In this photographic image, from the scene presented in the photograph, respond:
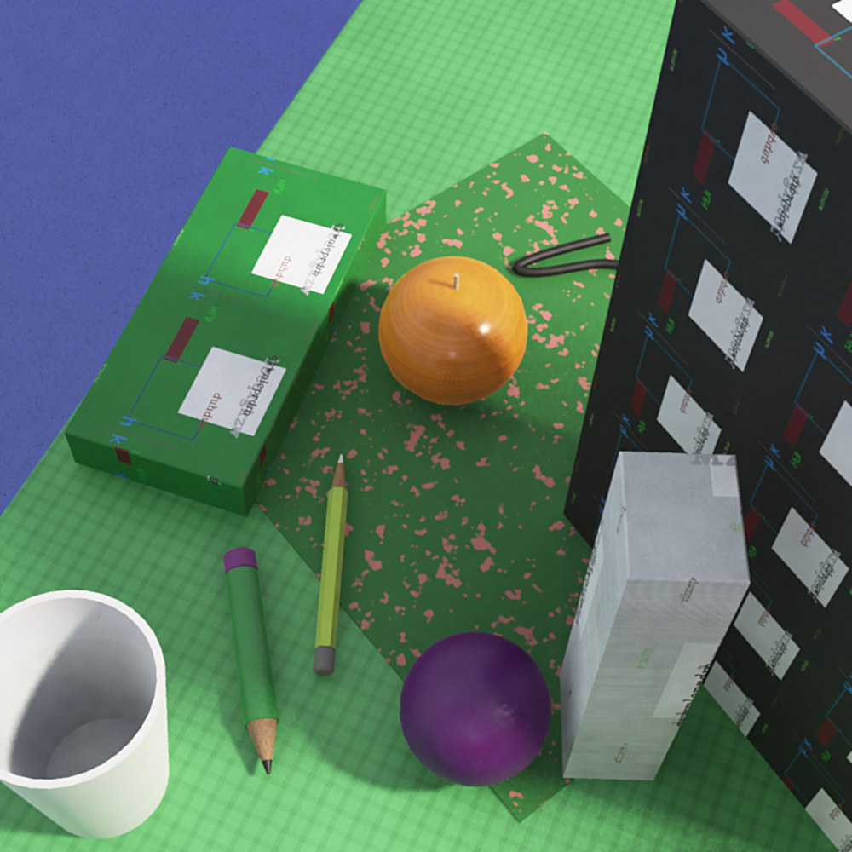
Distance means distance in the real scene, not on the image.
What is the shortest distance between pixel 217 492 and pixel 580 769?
0.210 m

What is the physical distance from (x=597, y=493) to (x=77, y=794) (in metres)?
0.258

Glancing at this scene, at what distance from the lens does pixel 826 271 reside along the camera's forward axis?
16.30 inches

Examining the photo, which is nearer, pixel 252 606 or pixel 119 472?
pixel 252 606

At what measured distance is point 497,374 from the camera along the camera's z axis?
67.2cm

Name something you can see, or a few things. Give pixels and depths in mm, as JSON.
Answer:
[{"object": "pencil", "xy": [331, 575], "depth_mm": 646}, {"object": "box", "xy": [651, 610], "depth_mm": 463}]

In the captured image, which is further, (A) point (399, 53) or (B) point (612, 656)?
(A) point (399, 53)

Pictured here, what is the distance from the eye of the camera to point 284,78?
7.121 feet

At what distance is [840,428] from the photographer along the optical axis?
1.462ft

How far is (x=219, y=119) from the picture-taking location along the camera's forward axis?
6.955 ft

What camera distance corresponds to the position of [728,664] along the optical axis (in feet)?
1.961

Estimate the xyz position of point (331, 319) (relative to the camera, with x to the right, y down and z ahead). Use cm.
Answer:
(-4.8, -5.5, 71.5)

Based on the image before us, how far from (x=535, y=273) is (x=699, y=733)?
0.262m

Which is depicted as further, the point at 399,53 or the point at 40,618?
the point at 399,53

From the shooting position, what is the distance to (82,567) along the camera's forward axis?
656 mm

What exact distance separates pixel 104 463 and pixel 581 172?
1.041ft

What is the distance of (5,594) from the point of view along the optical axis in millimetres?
648

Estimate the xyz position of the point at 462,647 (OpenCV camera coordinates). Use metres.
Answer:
(0.015, 0.091, 0.574)
